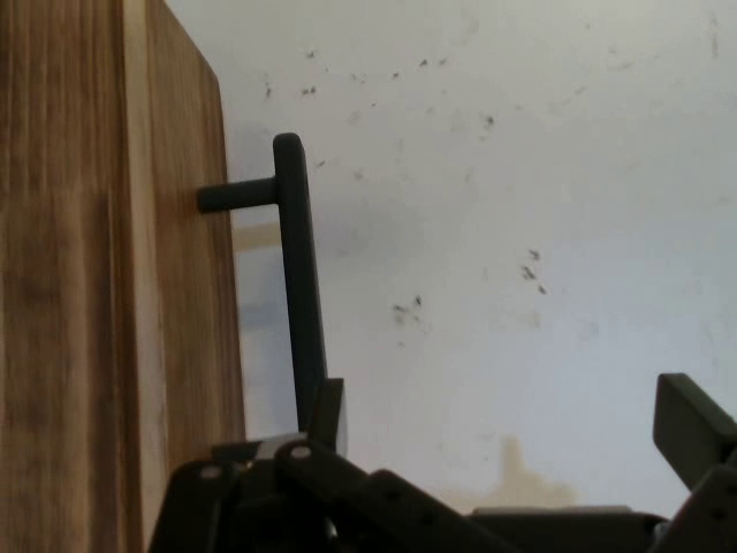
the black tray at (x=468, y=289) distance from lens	Not in frame
